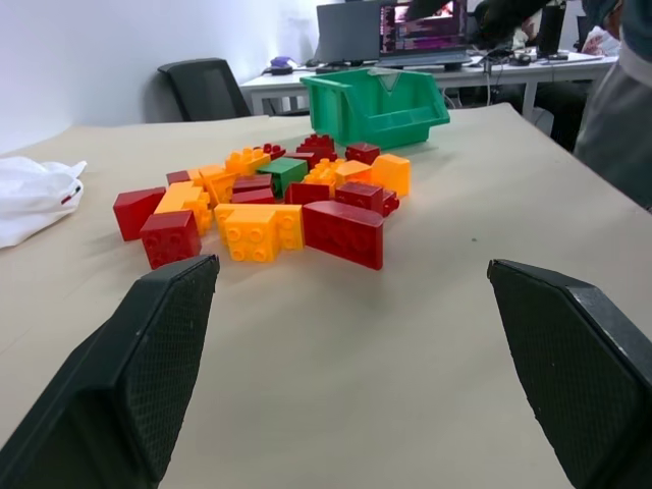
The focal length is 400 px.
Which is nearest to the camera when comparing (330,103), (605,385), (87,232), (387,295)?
(605,385)

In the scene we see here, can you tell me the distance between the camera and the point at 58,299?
0.883 ft

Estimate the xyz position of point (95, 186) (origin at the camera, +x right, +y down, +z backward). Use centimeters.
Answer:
(-27.6, -7.1, -47.5)

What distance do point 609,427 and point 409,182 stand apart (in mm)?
324

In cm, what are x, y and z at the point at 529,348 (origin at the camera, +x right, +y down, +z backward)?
(4.2, 2.1, -8.2)

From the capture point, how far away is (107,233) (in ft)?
1.166

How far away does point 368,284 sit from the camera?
257mm

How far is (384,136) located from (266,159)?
0.174 meters

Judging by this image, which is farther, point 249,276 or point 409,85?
point 409,85

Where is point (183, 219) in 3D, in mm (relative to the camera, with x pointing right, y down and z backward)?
(-99, -19, -278)

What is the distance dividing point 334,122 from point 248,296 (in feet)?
1.172

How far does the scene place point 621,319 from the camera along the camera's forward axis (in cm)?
6.6

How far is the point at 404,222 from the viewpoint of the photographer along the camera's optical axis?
0.331 m

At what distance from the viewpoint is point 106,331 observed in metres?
0.063

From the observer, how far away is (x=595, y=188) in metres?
0.374

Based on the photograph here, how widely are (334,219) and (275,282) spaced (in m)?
0.058

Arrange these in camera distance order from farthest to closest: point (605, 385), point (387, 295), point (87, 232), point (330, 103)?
point (330, 103)
point (87, 232)
point (387, 295)
point (605, 385)

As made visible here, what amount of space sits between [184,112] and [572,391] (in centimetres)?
112.5

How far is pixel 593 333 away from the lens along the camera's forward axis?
6.5 centimetres

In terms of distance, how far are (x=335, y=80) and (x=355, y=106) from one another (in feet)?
0.489

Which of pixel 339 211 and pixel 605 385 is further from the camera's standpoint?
pixel 339 211

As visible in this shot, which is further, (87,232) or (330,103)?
(330,103)

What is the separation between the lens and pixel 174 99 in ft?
3.507
